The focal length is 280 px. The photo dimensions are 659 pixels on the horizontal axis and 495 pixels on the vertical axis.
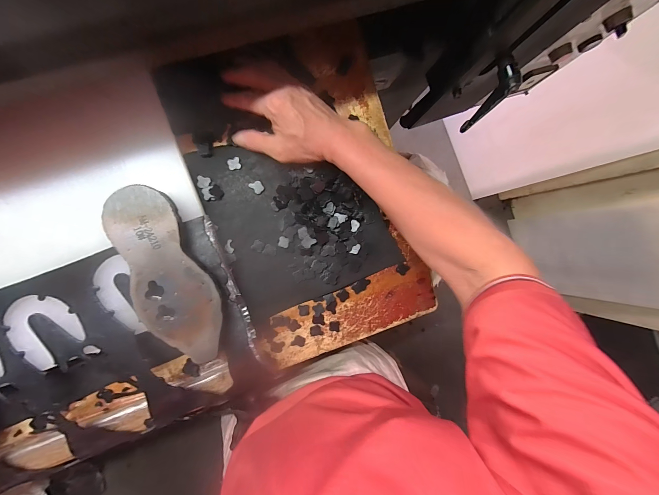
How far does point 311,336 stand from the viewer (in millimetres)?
385

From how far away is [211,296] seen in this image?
0.313 metres

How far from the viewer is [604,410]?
6.54 inches

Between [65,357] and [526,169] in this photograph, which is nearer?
[65,357]

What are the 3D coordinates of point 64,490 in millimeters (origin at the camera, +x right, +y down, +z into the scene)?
(-1004, 920, 1050)

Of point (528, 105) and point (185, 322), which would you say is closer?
point (185, 322)

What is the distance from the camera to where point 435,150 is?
4.677ft

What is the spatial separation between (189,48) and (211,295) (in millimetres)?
256

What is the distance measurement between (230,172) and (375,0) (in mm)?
255

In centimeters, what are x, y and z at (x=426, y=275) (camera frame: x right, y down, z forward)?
(14.5, 4.2, 41.1)

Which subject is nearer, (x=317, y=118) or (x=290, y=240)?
(x=317, y=118)

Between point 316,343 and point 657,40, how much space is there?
3.987ft

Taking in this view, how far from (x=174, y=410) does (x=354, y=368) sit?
247mm

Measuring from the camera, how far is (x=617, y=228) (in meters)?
1.041

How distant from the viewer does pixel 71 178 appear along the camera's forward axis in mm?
314

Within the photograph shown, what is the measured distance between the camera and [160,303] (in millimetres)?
306

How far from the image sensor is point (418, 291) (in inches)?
16.07

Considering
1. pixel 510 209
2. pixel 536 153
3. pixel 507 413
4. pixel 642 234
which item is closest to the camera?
pixel 507 413

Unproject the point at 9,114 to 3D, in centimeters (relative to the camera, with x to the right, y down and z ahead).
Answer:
(-31.0, -12.9, 26.8)

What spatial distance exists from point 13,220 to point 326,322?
1.234 ft

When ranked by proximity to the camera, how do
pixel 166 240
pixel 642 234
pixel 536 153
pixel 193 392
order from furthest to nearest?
1. pixel 536 153
2. pixel 642 234
3. pixel 193 392
4. pixel 166 240

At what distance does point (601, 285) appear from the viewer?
1186mm

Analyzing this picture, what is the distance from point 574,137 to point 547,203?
317 mm
